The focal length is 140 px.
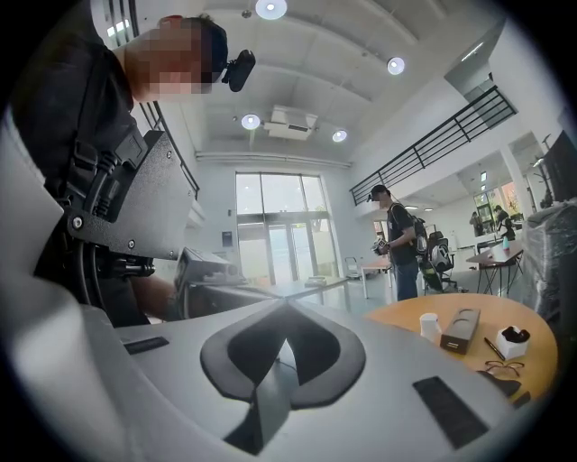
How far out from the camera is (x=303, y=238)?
21.582 feet

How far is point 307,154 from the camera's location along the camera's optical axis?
21.557 feet

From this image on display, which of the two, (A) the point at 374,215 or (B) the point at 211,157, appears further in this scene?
(A) the point at 374,215

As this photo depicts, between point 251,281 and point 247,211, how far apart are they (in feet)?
9.937

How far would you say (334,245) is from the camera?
22.671 ft

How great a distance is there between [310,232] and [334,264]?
85.83 inches

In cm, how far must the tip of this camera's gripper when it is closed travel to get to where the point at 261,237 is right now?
595.6

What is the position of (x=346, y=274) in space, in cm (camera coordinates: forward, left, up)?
(633.1, -291.4, -226.5)

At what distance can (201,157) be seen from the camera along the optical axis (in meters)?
5.007

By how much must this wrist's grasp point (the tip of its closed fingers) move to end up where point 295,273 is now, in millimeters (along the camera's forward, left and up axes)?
(5976, -317, -1986)

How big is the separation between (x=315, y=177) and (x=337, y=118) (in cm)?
331.0

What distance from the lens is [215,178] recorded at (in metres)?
5.437

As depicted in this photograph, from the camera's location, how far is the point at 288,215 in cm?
655.5

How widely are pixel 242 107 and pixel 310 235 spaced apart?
6.451 meters

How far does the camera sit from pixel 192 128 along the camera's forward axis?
3.748m

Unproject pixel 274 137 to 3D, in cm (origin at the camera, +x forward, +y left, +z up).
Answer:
(588.1, 68.2, 449.2)

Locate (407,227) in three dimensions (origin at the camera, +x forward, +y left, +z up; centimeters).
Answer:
(149.4, -160.0, 2.4)

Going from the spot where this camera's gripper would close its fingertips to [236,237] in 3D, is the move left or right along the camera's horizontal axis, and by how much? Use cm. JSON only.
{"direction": "left", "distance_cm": 207.4}

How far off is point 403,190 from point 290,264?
5846mm

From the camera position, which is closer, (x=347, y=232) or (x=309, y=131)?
(x=309, y=131)

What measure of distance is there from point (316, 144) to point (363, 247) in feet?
20.699

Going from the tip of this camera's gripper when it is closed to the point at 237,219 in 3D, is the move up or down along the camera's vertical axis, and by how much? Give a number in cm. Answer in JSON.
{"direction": "up", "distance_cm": 48.5}

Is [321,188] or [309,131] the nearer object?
[309,131]

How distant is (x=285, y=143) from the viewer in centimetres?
626.6

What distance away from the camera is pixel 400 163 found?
4402 mm
